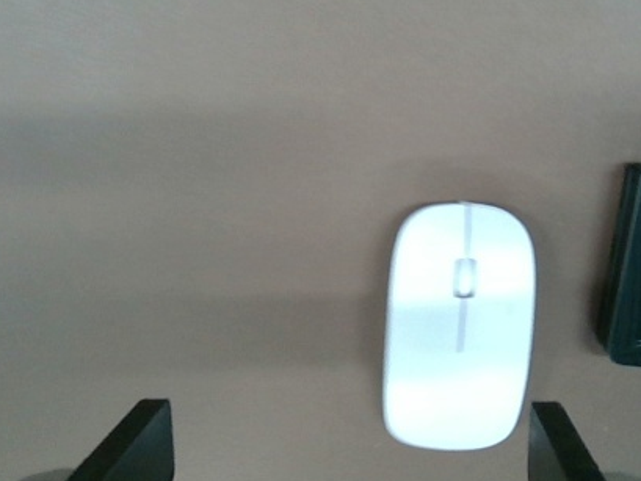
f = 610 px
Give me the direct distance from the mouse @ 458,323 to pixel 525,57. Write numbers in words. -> eleven centimetres
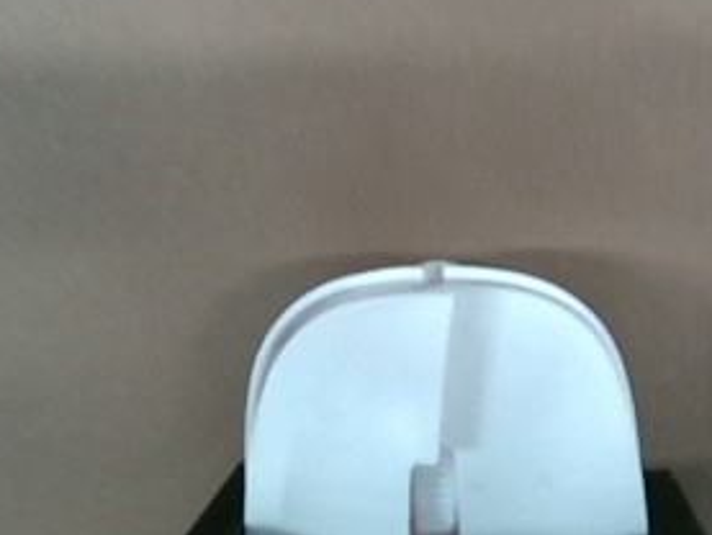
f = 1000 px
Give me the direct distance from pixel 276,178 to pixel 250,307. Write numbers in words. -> two centimetres
